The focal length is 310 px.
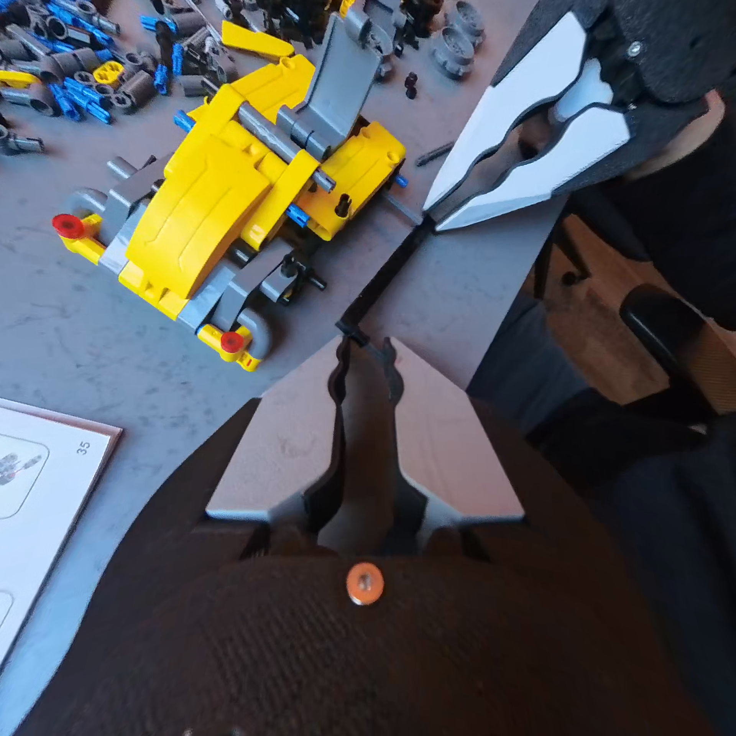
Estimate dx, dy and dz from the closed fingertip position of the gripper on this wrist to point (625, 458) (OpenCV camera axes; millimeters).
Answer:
(194, 83, 81)

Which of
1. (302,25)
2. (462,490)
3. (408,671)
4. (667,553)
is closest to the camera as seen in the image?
(408,671)

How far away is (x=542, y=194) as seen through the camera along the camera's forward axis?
6.69 inches

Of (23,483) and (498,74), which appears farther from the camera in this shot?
(498,74)

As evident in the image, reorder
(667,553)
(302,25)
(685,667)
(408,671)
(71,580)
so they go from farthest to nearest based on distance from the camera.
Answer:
(302,25)
(667,553)
(685,667)
(71,580)
(408,671)

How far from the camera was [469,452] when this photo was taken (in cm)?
7.7

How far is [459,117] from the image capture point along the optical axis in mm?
238

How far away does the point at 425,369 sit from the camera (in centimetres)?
10.7

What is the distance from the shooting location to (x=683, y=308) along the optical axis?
34.6 centimetres

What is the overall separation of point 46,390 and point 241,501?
9.9cm

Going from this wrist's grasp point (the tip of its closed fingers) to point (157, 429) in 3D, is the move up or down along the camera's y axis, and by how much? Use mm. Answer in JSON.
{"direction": "down", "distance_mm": 38}

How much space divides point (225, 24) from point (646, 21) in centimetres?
20.9

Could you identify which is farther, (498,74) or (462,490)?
(498,74)

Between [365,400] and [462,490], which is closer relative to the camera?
[462,490]

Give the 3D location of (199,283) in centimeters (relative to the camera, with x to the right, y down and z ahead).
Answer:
(-6.1, -3.1, 11.2)

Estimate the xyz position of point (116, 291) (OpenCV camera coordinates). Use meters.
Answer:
(-0.102, -0.031, 0.125)

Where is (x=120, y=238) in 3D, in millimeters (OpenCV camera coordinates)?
(-87, -46, 109)

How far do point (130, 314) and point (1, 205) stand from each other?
6.1 centimetres

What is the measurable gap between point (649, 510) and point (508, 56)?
270 millimetres

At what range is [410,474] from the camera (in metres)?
0.07

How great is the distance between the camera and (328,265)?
164mm

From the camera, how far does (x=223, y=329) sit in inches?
4.78

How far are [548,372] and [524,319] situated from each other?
66 millimetres

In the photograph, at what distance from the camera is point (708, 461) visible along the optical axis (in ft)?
0.64

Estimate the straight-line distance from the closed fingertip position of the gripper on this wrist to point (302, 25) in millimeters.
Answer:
213

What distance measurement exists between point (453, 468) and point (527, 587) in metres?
0.03

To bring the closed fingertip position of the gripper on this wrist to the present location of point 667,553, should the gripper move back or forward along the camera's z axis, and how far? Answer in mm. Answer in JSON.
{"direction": "forward", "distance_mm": 23}
